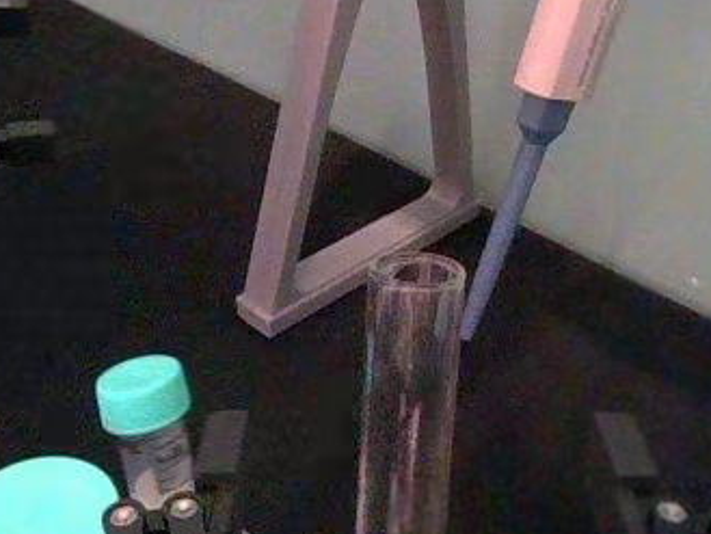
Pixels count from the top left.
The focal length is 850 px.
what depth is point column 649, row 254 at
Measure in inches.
around 18.1 inches
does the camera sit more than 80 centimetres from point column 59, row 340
no
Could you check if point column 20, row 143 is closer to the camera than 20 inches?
yes
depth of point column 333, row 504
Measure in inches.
around 13.7 inches
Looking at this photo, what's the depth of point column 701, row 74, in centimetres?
around 39.4 centimetres
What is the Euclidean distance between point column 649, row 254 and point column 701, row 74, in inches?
around 4.2 inches
